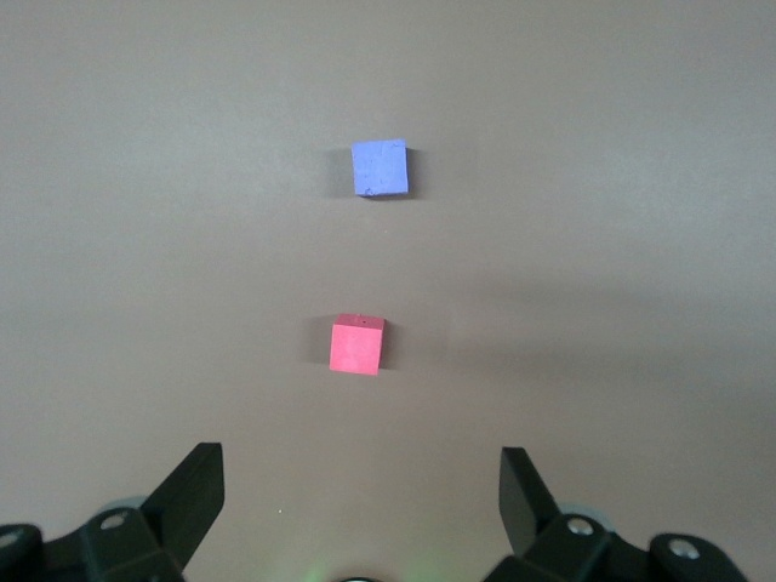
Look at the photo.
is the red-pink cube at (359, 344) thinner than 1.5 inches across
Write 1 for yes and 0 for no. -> 0
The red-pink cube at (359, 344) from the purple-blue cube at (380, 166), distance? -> ~8.4 inches
